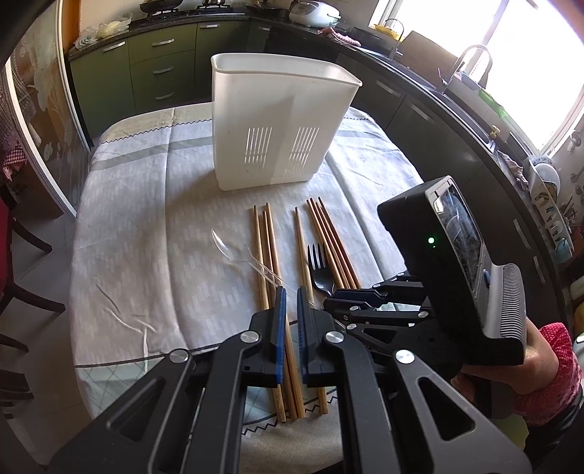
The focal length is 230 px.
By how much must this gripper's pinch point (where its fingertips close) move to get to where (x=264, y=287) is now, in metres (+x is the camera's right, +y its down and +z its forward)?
(-0.025, 0.014, 0.091)

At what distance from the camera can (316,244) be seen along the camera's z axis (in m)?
0.26

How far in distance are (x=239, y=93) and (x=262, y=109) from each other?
0.03 metres

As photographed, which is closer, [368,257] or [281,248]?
[281,248]

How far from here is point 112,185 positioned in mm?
235

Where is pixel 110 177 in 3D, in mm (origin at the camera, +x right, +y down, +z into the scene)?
(-260, -90, 240)

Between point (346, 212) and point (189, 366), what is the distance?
27.2 cm

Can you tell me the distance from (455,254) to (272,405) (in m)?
0.20

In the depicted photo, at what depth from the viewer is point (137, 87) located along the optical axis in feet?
3.23

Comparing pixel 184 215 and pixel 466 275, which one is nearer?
pixel 466 275

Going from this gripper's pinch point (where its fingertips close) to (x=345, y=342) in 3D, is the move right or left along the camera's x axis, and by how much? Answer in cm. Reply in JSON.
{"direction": "right", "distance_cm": 2.0}

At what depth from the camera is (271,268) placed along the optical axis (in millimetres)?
233

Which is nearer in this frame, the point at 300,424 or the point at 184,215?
the point at 300,424

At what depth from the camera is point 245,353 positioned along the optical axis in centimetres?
7.3

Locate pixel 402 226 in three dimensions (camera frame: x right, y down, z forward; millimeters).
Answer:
(53, -6, 97)

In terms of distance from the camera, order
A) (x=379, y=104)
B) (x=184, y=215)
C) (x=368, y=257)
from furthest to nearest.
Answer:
(x=379, y=104) → (x=368, y=257) → (x=184, y=215)

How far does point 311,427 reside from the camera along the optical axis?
161mm

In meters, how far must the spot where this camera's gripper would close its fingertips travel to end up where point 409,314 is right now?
0.08

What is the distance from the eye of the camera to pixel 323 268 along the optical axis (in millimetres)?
247

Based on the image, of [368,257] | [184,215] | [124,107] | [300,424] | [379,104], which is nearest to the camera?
[300,424]

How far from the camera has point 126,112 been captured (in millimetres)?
1085

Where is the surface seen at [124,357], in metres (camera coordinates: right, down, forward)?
(-0.161, 0.116, 0.151)

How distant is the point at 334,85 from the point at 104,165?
0.34m

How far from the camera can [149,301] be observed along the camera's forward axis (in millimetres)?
187

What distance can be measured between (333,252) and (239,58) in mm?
238

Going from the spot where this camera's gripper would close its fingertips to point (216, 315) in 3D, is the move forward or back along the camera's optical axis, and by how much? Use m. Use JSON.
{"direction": "forward", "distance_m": 0.068}

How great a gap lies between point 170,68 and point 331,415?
1.81 m
